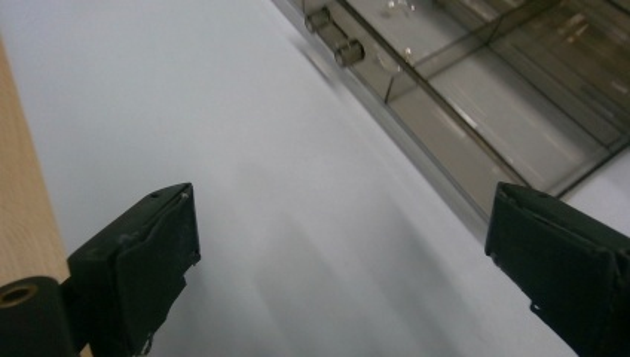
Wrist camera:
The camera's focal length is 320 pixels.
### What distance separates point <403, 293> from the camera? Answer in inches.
~4.8 in

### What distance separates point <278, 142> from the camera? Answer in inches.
~5.7 in

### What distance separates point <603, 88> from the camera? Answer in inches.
~6.2 in

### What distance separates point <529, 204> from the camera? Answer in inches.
~3.0 in

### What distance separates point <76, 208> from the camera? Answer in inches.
~5.2 in

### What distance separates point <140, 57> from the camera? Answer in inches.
~6.4 in

